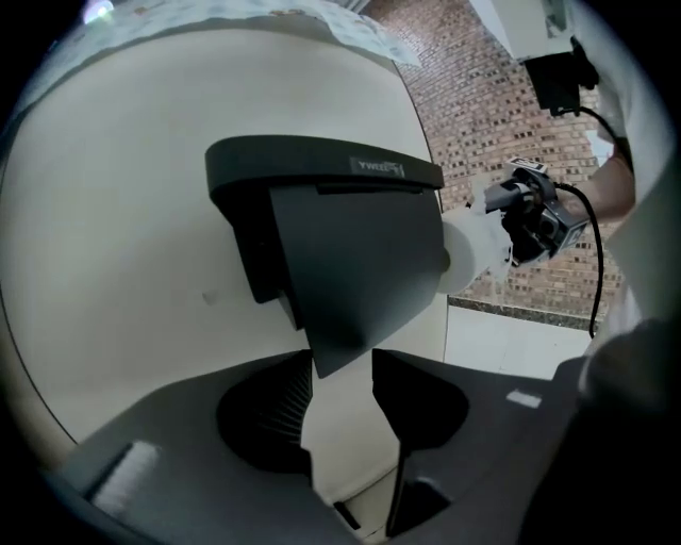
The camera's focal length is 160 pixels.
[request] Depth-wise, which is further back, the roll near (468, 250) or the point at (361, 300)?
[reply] The roll near (468, 250)
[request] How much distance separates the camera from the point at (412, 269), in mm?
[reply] About 105 mm
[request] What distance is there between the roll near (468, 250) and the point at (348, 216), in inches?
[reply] About 5.1 in
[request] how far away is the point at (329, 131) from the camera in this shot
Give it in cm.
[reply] About 17.0 cm
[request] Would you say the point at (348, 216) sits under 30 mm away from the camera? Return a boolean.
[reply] False
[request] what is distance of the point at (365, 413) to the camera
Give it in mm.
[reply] About 252 mm
